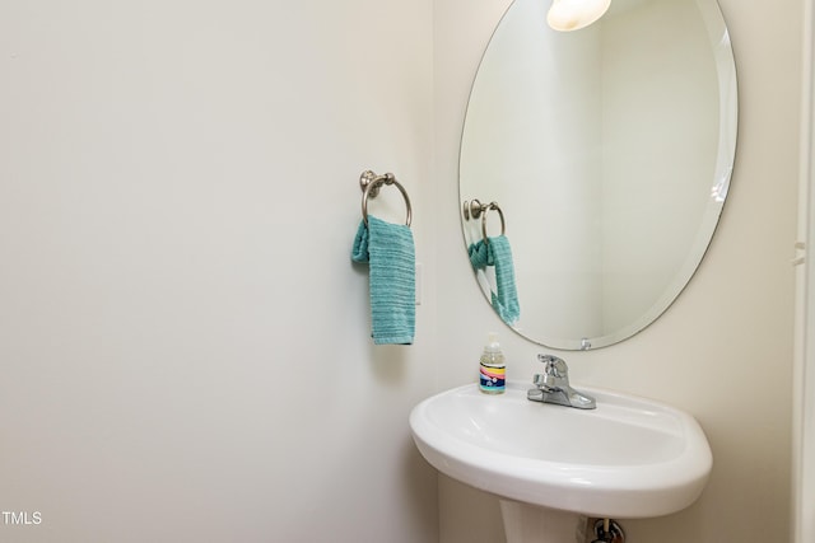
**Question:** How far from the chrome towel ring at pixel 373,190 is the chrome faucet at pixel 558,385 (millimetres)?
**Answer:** That's roughly 565mm.

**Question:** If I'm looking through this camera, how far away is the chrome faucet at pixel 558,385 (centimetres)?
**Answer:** Looks like 91.1cm.

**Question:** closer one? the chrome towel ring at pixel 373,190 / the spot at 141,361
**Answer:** That would be the spot at 141,361.

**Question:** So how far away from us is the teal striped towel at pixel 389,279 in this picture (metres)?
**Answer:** 0.899m.

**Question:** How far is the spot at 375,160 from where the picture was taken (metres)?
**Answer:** The depth is 0.995m.

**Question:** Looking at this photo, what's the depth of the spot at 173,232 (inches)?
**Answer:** The spot at 173,232 sits about 26.6in away.

